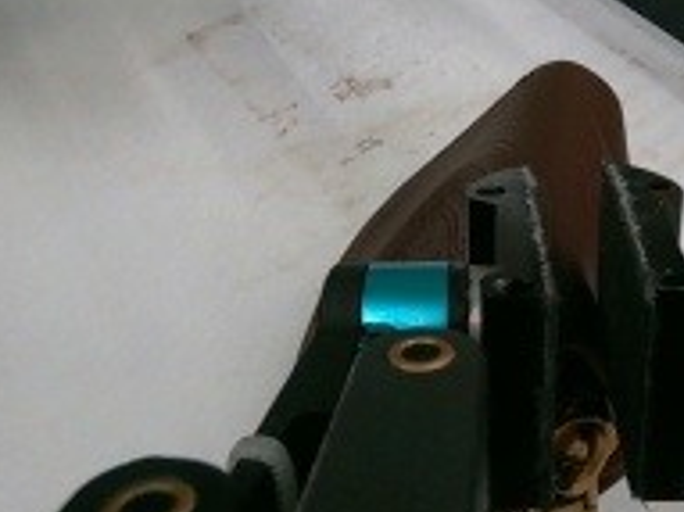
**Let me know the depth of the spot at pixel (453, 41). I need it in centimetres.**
~29.0 cm

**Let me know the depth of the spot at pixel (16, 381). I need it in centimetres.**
~22.6 cm

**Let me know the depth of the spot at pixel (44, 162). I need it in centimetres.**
~28.4 cm

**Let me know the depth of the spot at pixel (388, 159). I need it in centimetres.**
~25.5 cm

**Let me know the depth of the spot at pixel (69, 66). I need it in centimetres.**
~31.7 cm

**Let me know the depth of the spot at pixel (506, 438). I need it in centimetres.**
~9.0 cm

